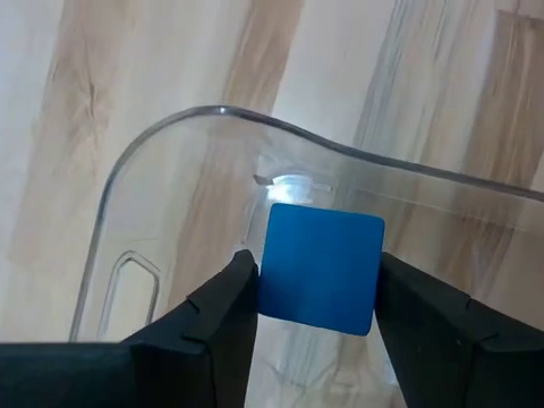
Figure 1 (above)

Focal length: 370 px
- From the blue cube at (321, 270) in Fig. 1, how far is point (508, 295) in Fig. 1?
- It comes to 138 mm.
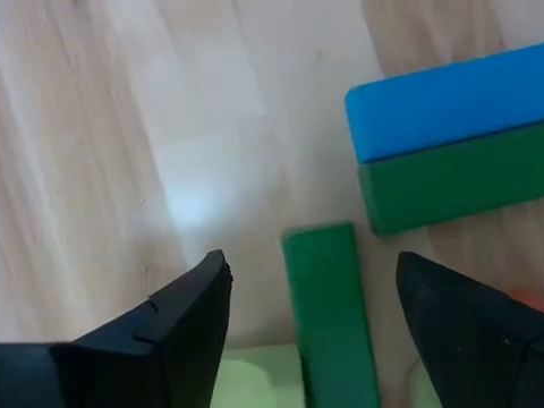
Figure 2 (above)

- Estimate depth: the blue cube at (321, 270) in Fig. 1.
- About 95 mm.
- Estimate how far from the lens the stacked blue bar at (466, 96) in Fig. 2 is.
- Depth: 118 mm.
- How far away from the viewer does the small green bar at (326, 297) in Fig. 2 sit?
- About 120 mm.
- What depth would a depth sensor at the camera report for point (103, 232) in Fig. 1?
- Estimated at 218 mm.
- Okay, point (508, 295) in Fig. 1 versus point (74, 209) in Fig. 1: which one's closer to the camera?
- Point (508, 295) in Fig. 1 is nearer.
